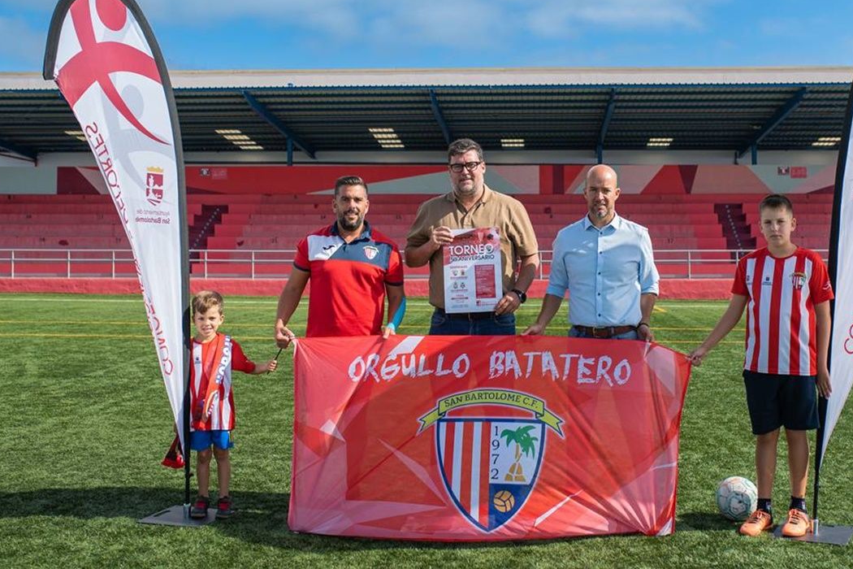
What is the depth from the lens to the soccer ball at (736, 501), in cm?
361.5
